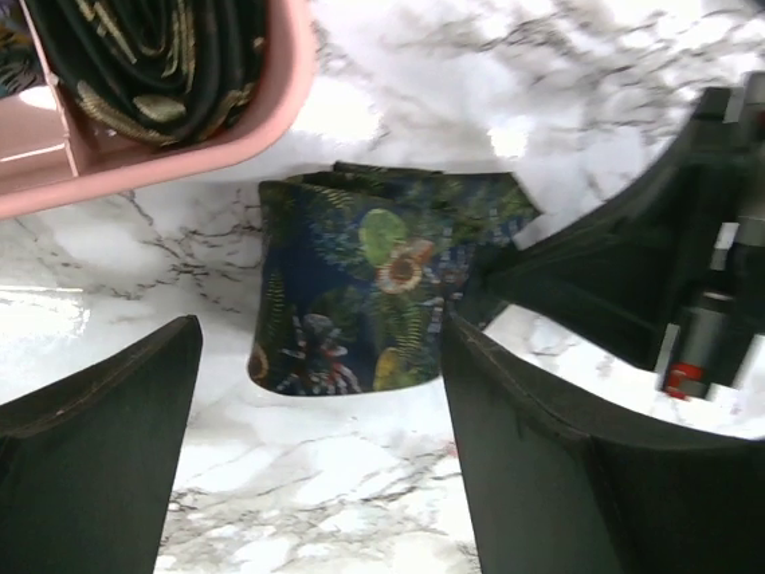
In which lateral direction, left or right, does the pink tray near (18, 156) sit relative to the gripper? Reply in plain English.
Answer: In the photo, the pink tray near (18, 156) is found to the left of the gripper.
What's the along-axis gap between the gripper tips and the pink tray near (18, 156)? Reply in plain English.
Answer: The approach-axis offset between the TCP and the pink tray near (18, 156) is 2.7 inches.
